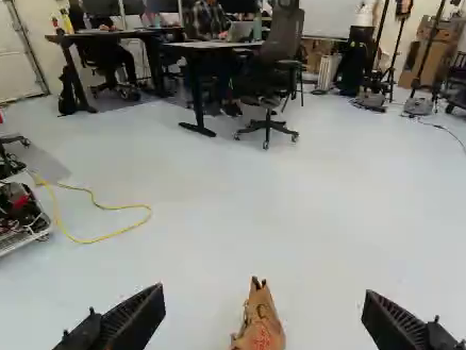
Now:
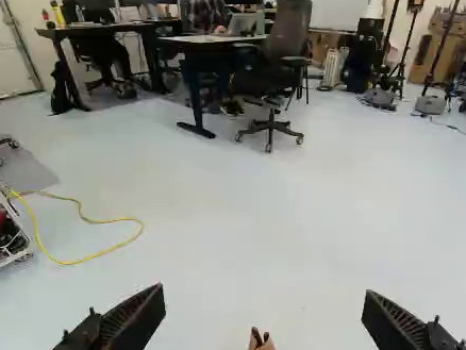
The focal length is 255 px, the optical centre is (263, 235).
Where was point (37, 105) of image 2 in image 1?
[45, 108]
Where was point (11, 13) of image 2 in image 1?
[20, 20]
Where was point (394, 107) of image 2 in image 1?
[384, 109]
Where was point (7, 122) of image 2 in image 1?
[17, 123]
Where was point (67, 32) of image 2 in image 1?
[75, 38]
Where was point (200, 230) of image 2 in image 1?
[203, 215]
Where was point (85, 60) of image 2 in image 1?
[91, 65]
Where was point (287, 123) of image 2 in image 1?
[283, 123]
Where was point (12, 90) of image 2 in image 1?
[20, 94]
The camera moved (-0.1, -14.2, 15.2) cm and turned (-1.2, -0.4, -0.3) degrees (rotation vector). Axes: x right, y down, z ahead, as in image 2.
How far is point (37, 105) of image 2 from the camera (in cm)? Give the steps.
In image 1: (45, 108)
Lens distortion: small
Corrected for the turn = (45, 108) rotated by (1.2, 0.4, 0.3) degrees = (46, 101)
Disparity in x = 46 − 37 = 9 px, too small to triangulate
Estimated depth ≈ 347.2 cm
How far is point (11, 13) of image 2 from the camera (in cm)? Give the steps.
In image 1: (20, 20)
Lens distortion: too large to triangulate
Estimated depth ≈ 319.9 cm
